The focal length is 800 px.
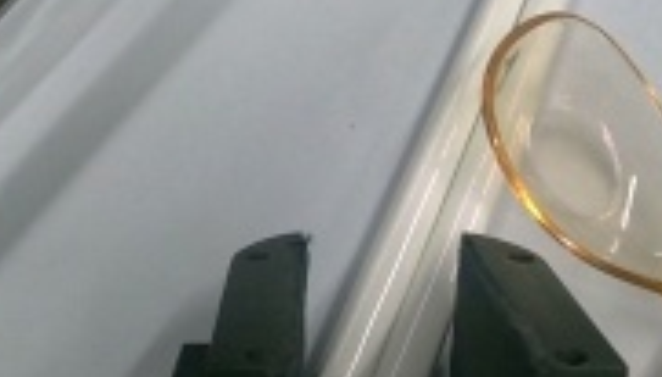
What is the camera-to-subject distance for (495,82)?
133mm

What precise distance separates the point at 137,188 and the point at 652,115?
0.273ft

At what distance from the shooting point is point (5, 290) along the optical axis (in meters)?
0.12

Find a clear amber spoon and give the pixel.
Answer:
(597, 162)

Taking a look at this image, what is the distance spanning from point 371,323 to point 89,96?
6.0cm

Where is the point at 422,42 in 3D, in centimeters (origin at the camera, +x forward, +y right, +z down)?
(13.7, 1.5, -2.4)

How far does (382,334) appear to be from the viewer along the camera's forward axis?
0.11 m

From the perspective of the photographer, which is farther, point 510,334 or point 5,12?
point 5,12

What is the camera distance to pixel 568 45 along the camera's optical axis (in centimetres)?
13.6

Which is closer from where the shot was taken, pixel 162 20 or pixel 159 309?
pixel 159 309

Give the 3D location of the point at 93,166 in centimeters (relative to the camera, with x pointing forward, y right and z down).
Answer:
(12.6, -3.8, -0.3)

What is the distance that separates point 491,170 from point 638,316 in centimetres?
3.1

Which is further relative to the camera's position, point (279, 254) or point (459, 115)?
point (459, 115)

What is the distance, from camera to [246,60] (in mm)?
135

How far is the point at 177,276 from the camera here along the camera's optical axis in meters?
0.12

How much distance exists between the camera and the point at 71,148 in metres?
0.13

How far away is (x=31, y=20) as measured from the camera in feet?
0.45

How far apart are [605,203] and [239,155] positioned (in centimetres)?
5.7
